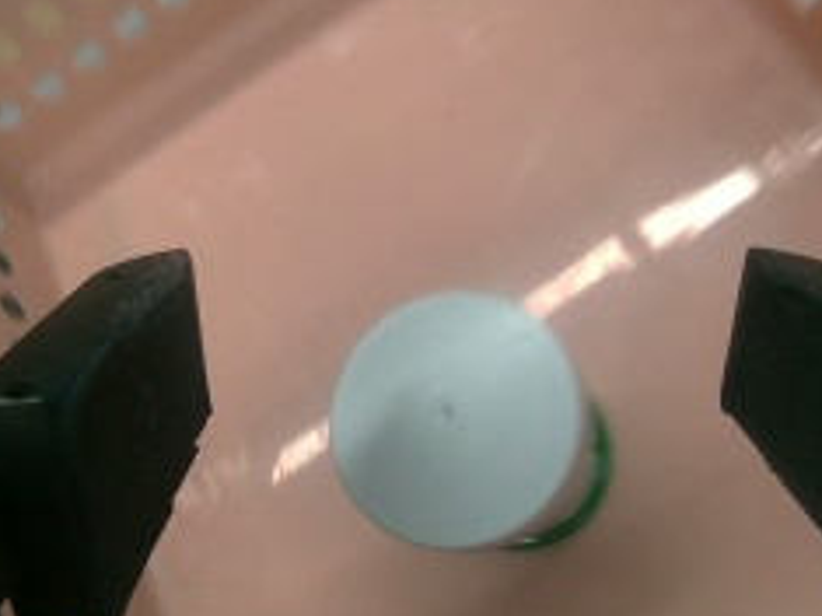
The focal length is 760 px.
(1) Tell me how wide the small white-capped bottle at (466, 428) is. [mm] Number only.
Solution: 41
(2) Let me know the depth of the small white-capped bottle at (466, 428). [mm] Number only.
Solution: 114
